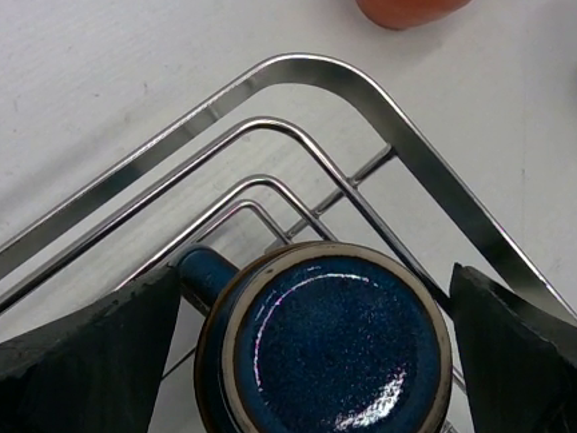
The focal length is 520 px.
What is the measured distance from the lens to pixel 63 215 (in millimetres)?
203

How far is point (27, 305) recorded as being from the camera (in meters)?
0.197

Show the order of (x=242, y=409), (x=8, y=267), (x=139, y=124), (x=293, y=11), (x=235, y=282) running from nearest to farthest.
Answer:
(x=242, y=409), (x=235, y=282), (x=8, y=267), (x=139, y=124), (x=293, y=11)

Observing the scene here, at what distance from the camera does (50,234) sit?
0.203 meters

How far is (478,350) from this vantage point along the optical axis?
0.381 feet

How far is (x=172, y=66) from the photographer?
22.6cm

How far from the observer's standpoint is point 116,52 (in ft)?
0.730

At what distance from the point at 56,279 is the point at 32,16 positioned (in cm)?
10.6

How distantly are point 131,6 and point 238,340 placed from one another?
17.4 centimetres

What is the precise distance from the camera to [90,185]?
207mm

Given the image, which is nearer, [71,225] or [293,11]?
[71,225]

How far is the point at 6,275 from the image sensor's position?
19.8 cm

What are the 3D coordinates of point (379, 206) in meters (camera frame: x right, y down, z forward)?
(0.042, -0.005, 0.234)

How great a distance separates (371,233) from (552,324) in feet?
0.444

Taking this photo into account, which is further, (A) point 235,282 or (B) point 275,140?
(B) point 275,140

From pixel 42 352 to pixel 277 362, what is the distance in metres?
0.043

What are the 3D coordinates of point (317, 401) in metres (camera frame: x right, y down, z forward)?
(0.006, 0.038, 0.107)

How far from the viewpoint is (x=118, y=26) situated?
0.737 feet

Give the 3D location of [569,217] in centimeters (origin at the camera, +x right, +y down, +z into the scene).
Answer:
(14.5, 0.0, 25.5)

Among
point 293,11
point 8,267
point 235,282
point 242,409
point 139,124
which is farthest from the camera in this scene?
point 293,11

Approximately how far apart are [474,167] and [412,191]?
3.7 centimetres

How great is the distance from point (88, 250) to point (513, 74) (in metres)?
0.221

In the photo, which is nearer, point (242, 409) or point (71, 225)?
point (242, 409)
